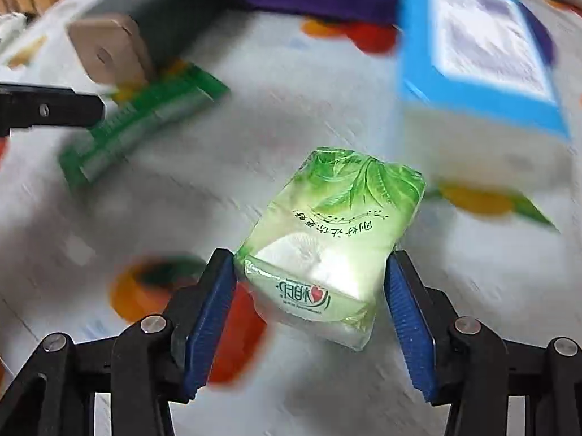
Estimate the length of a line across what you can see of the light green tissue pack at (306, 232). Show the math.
True span: about 4.8 cm
Endpoints: (261, 215), (386, 263)
Span in the image = sqrt((386 - 261)^2 + (263 - 215)^2) = 134 px
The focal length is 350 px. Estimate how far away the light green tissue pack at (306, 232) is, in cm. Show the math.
Depth = focal length * true span / span in the image = 350 * 4.8 / 134 = 12.5 cm
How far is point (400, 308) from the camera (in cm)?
9.4
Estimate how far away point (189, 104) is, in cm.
21.7
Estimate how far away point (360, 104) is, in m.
0.220
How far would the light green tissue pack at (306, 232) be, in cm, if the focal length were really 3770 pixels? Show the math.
Depth = focal length * true span / span in the image = 3770 * 4.8 / 134 = 135.0 cm
